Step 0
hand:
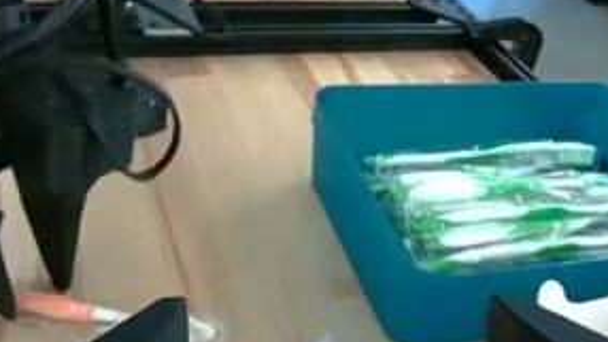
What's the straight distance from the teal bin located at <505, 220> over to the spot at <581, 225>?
54 millimeters

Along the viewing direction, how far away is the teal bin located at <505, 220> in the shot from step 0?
447 millimeters

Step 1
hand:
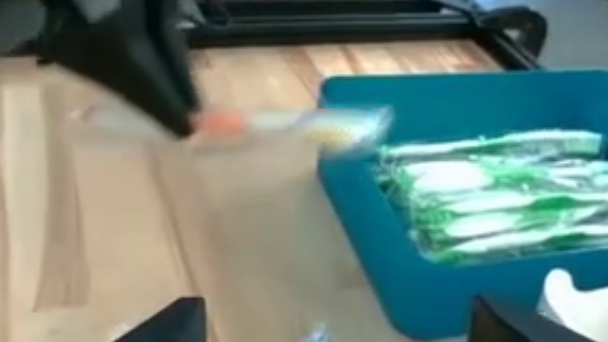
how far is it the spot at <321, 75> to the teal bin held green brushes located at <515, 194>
225 millimeters

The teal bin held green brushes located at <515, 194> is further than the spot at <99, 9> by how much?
147 millimeters

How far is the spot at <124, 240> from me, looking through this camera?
417 millimeters

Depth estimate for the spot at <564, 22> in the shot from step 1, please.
2968 millimeters

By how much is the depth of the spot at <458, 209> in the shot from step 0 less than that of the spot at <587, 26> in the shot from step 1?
2511 millimeters

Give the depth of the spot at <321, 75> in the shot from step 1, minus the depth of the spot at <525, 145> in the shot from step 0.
81 millimeters

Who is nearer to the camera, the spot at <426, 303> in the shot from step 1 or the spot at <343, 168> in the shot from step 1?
the spot at <426, 303> in the shot from step 1

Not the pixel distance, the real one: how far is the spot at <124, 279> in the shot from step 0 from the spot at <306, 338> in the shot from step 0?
111 millimeters

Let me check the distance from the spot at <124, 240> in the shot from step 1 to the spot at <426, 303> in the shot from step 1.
183 millimeters

